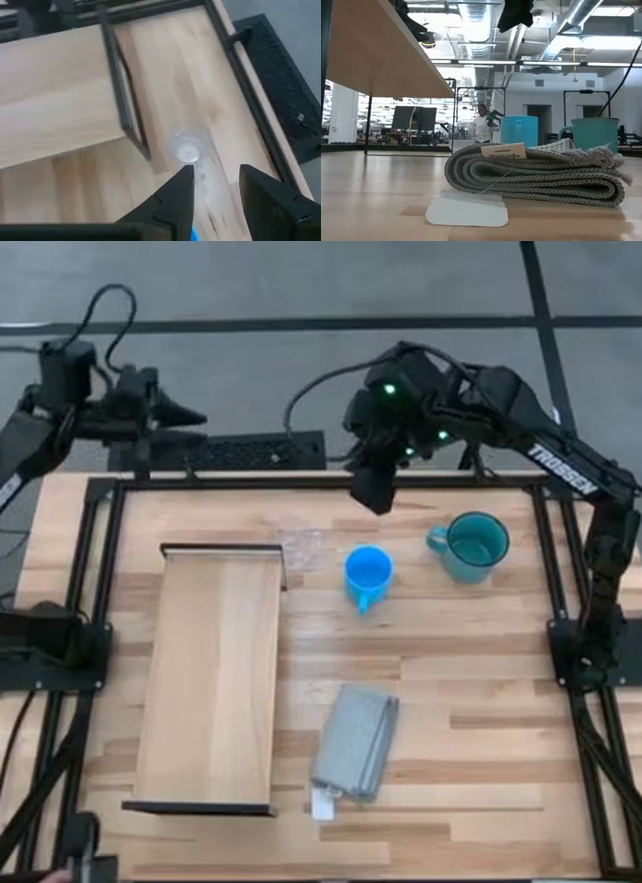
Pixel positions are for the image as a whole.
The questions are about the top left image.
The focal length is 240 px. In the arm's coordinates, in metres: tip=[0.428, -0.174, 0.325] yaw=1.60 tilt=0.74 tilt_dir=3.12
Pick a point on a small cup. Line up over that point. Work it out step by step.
Small cup: pixel (189, 146)
Where the gripper would land: (190, 211)
Gap right in the image ≈ -0.003 m
Gap up in the image ≈ 0.120 m
Image right, in the arm's axes = (cos(yaw), sin(yaw)) = (cos(1.60), sin(1.60)) = (-0.029, 1.000)
Image up, in the arm's axes = (-sin(yaw), cos(yaw)) = (-1.000, -0.029)
Move = gap right × image right + gap up × image up = -0.003 × (-0.029, 1.000) + 0.120 × (-1.000, -0.029) = (-0.120, -0.006) m
New position = tip + move = (0.428, -0.174) + (-0.120, -0.006) = (0.308, -0.180) m
Distance to move = √((-0.120)² + (-0.006)²) = 0.120 m
Lined up before moving (within 0.02 m)? 0.120 ≥ 0.02, so no
